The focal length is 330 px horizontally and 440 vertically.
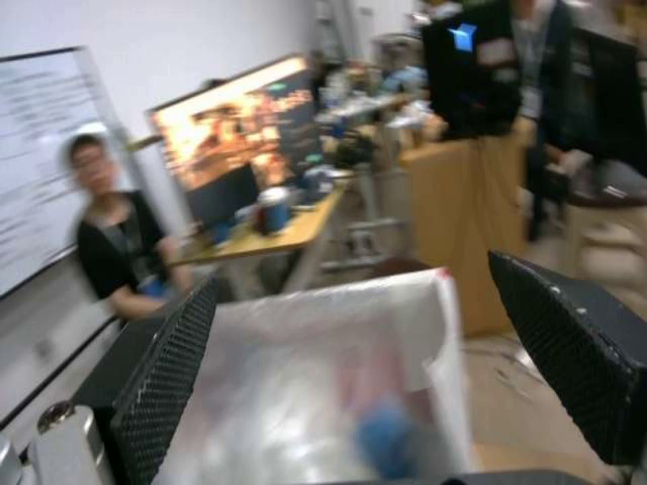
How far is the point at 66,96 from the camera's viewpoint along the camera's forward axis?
208.2 cm

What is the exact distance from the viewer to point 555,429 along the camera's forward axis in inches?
46.45

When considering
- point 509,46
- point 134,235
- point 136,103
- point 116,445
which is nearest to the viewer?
point 116,445

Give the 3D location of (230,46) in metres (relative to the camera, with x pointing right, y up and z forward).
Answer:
(-1.042, 1.681, 3.643)

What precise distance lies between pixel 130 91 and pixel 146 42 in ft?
1.32

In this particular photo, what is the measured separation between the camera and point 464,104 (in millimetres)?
1257

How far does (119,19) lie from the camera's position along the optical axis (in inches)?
99.21

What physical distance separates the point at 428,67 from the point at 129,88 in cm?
235.0

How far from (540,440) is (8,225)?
2659 mm

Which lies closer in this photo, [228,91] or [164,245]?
[228,91]

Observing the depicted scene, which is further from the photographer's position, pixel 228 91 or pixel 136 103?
pixel 136 103

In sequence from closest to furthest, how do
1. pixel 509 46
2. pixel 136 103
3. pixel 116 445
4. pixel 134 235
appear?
pixel 116 445, pixel 509 46, pixel 134 235, pixel 136 103

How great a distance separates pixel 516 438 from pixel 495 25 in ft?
3.64

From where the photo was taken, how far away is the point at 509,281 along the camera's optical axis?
4.16 inches

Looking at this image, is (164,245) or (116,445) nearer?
(116,445)

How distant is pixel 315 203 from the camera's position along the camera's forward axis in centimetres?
134.4

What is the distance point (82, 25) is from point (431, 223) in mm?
2583

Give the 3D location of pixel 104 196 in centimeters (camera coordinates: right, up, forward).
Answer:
(-101.2, 17.4, 149.5)

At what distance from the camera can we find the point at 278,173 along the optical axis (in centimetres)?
133.3

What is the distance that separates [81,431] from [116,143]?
109.20 inches

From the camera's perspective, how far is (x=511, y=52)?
1.11 m

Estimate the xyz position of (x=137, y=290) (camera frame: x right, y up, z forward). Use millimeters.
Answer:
(-919, -164, 1598)

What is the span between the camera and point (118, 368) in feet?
0.26
